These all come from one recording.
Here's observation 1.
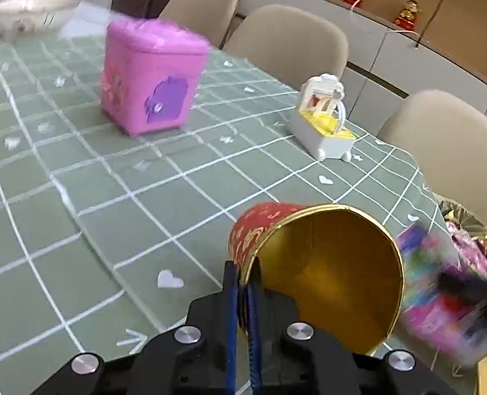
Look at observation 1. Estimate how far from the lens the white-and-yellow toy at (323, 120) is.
Around 36.7 cm.
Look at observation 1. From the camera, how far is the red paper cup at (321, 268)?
Looks like 16.1 cm.
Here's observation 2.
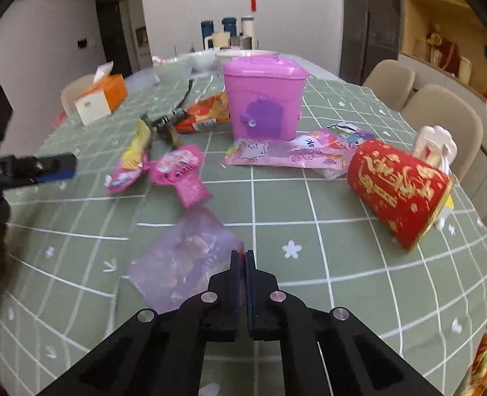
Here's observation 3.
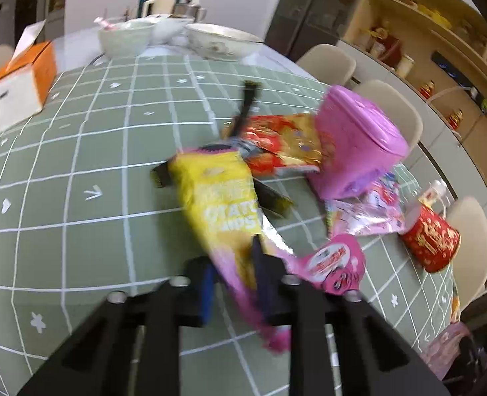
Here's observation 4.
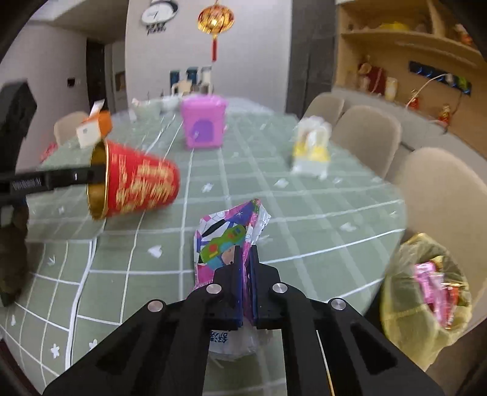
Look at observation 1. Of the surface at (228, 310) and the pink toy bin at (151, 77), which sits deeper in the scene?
It would be the pink toy bin at (151, 77).
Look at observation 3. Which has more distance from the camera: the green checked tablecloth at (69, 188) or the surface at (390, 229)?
That's the surface at (390, 229).
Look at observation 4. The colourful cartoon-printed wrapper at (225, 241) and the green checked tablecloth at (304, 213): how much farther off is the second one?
6.2 cm, approximately.
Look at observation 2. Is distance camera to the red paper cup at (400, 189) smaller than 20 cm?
Yes
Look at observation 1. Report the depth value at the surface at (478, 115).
Roughly 50.0 cm.
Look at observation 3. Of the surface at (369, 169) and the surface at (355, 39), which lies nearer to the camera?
The surface at (369, 169) is in front.
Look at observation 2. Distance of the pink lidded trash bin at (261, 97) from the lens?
Roughly 17.6 cm from the viewpoint.
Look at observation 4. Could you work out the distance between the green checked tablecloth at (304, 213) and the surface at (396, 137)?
74.0 cm or so.
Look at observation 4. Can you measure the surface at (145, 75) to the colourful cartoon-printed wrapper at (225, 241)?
I'd say 216.7 cm.
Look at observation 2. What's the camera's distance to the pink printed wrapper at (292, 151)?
I'd say 18.4 cm.
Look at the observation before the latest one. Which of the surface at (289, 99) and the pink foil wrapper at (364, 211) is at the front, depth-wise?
The pink foil wrapper at (364, 211) is nearer.
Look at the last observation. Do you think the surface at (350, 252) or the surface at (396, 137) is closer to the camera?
The surface at (350, 252), by the look of it.
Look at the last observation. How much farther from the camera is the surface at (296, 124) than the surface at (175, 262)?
Just about 39.6 cm.
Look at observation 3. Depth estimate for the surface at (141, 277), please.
Roughly 10.5 cm from the viewpoint.
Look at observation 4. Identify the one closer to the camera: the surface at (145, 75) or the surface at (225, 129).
It's the surface at (225, 129).
